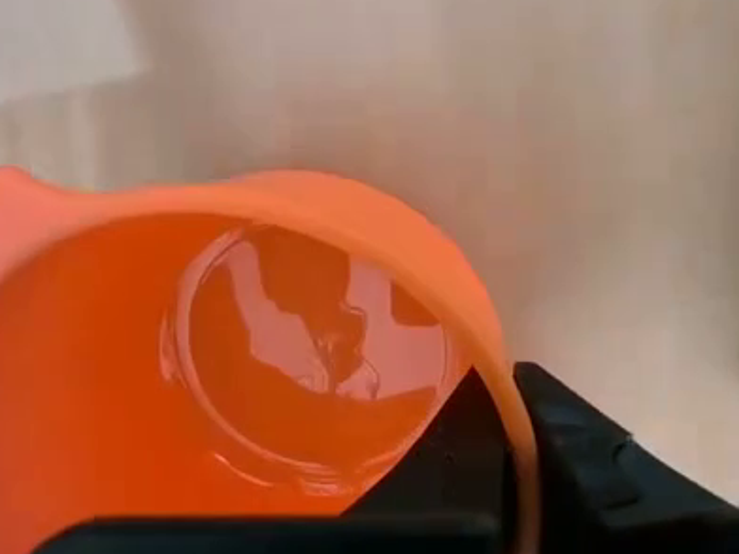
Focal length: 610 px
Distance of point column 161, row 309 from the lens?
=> ~5.2 inches
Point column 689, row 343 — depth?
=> ~4.7 inches
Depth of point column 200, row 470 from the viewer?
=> ~5.3 inches
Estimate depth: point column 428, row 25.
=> ~4.3 inches
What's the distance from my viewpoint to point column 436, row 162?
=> ~4.7 inches
